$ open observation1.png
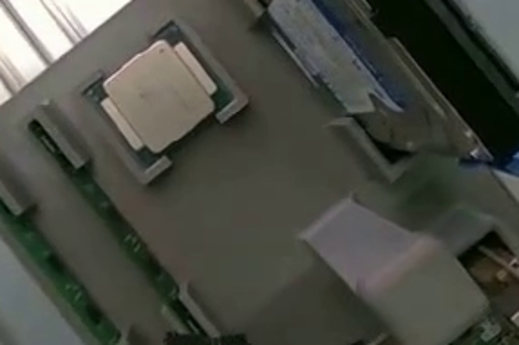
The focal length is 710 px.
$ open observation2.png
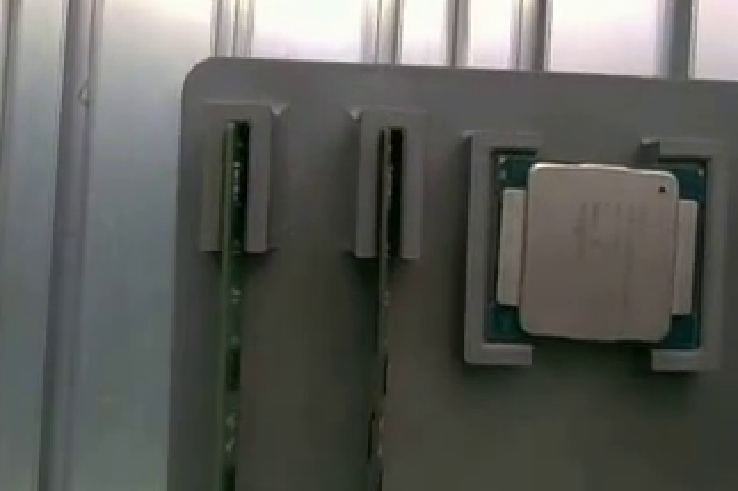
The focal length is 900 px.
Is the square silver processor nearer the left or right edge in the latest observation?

Right.

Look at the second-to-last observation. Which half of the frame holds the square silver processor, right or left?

Left.

